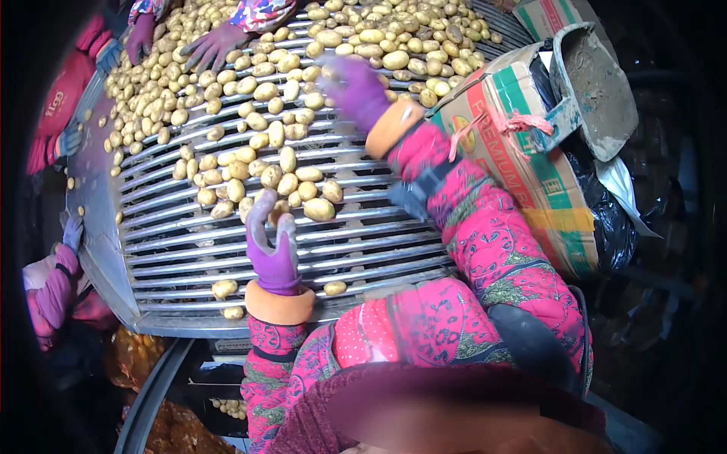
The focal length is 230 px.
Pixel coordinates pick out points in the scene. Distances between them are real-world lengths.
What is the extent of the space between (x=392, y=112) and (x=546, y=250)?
33.9 centimetres

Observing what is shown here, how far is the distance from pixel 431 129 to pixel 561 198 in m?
0.204

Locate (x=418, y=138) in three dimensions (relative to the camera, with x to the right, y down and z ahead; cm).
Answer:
(5.7, -12.2, 29.0)

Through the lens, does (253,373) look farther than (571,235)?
Yes

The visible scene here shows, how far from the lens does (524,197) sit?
0.303 meters

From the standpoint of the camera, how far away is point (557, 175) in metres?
0.224

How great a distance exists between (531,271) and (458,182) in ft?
0.503

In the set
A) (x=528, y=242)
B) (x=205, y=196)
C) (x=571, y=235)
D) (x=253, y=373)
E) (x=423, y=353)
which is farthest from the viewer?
(x=205, y=196)

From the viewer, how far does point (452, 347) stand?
0.166m

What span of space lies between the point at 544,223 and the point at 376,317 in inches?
11.25

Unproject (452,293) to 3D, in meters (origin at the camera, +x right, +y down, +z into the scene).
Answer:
(0.082, 0.067, 0.232)

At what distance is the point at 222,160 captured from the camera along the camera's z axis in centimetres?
35.8

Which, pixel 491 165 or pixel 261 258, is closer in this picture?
pixel 261 258

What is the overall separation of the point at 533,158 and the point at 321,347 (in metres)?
0.363

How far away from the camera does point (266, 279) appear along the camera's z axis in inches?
11.30

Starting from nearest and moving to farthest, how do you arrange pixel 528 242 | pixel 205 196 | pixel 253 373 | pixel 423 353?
pixel 423 353, pixel 528 242, pixel 253 373, pixel 205 196

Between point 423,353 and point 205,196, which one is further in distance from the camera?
point 205,196

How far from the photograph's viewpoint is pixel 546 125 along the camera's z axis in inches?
5.74

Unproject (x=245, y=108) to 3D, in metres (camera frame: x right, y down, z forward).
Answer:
(-0.245, -0.230, 0.347)

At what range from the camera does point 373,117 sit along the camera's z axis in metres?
0.286

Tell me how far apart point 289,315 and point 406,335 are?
16.0cm

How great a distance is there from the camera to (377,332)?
0.760 feet

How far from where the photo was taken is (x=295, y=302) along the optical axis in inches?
11.61
